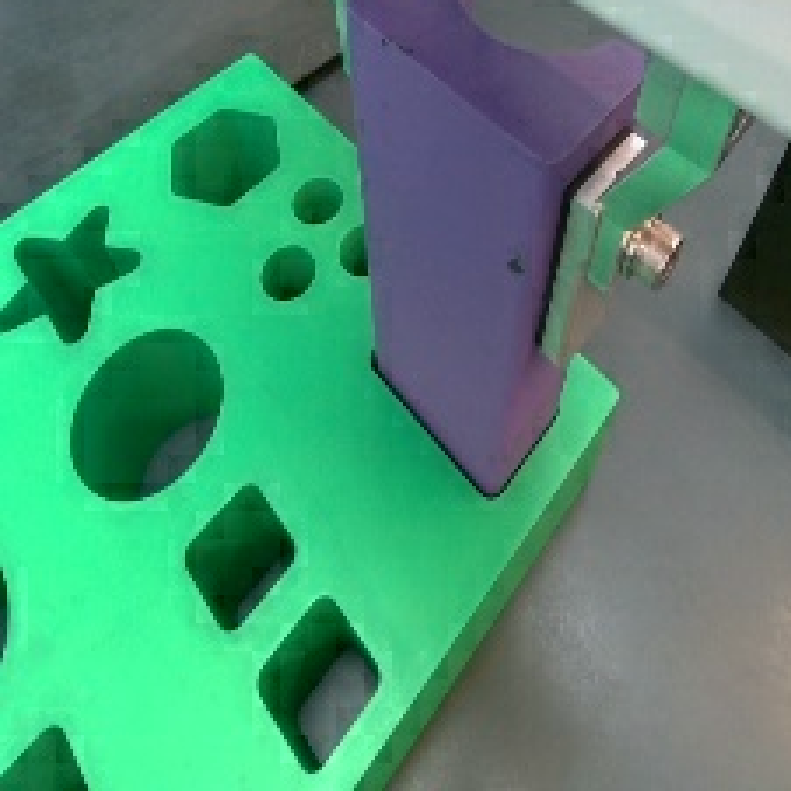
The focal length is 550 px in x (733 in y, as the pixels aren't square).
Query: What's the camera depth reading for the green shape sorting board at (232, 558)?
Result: I'd say 7.5 inches.
